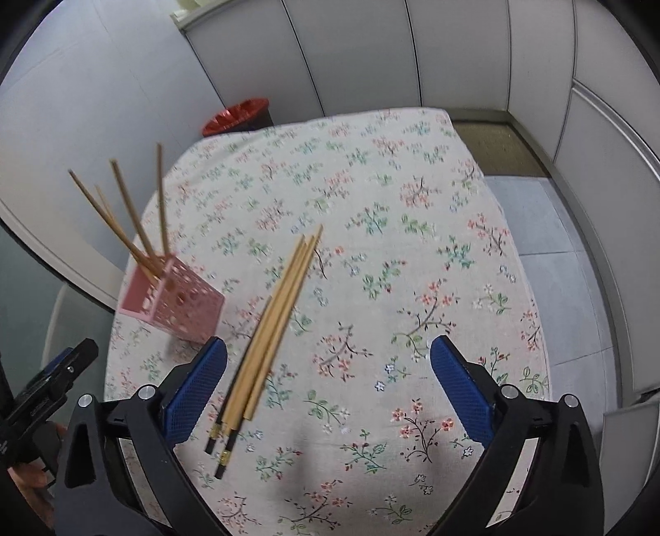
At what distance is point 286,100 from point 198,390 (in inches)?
41.39

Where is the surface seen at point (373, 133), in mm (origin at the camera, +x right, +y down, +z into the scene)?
(73, -230, 383)

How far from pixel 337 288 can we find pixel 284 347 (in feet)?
0.268

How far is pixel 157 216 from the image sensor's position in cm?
41.7

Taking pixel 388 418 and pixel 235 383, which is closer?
pixel 388 418

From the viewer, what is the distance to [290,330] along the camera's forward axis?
0.831 feet

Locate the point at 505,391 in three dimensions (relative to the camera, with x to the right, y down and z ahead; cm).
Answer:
(5.9, 4.1, 6.4)

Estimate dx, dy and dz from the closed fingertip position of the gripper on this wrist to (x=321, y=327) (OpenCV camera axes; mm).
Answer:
(-9, 20, 117)

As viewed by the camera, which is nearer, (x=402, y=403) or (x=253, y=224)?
(x=402, y=403)

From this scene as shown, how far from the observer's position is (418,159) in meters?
0.326

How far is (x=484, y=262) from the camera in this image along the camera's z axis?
0.228m

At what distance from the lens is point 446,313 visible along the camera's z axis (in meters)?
0.217

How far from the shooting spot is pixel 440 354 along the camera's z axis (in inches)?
4.01

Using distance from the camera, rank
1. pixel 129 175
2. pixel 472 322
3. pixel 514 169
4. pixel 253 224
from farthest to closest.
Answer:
pixel 514 169 > pixel 129 175 > pixel 253 224 > pixel 472 322

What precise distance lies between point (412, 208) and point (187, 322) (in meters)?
0.287

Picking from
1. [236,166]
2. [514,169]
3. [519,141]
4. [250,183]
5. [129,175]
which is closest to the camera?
[250,183]

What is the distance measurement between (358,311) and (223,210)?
0.928ft

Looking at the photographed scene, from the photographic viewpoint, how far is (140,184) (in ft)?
1.718

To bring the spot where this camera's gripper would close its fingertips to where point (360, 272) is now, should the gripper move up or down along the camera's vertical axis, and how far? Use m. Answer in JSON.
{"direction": "up", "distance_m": 0.033}

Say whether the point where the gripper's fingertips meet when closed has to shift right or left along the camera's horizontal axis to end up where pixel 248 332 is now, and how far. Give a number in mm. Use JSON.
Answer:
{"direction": "left", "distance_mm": 91}

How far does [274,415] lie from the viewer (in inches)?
8.23

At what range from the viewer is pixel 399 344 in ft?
0.707

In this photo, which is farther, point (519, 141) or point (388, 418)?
point (519, 141)

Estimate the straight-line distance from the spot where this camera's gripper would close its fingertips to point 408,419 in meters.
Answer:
0.120

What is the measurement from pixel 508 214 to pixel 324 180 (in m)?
0.576

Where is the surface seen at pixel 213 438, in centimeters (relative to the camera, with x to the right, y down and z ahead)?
(-12.4, 18.0, 20.6)

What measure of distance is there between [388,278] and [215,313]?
203 millimetres
